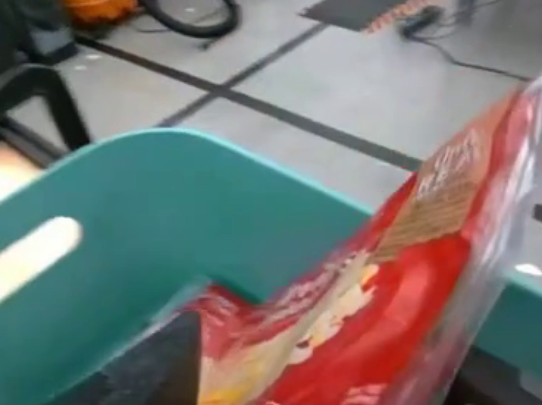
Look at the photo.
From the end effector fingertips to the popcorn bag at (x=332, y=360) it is 0.028 m.
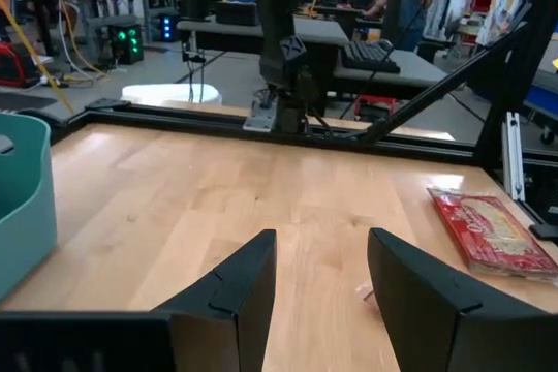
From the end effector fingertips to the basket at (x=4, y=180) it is 0.362 m.
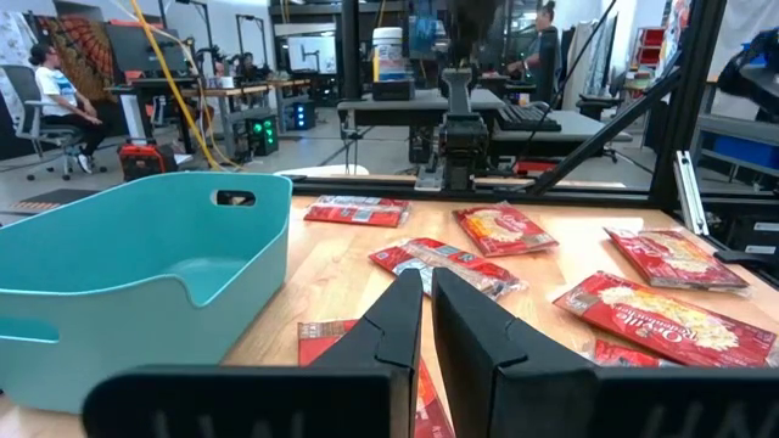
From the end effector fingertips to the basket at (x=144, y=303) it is 0.216 m.
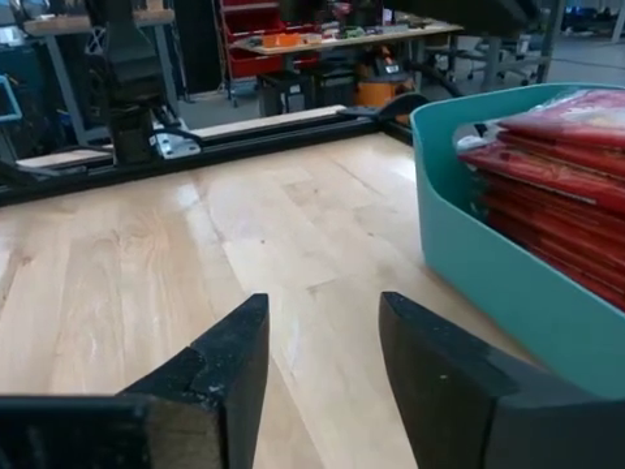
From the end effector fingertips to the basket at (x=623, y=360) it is 0.169 m.
